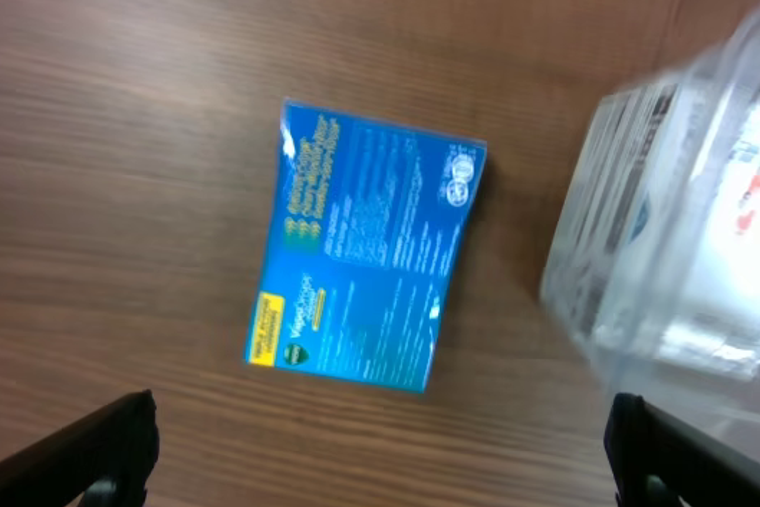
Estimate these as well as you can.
Are the gripper fingertips closer than 0.097 m to the container located at [691, 287]? True or false?
false
how much further forward from the jaw tips to the blue box located at [378, 178]
I need it in meters. Round it. Number only.
0.11
Is the closest approach of the TCP's axis to the blue box located at [378, 178] within 0.04 m? True or false?
true
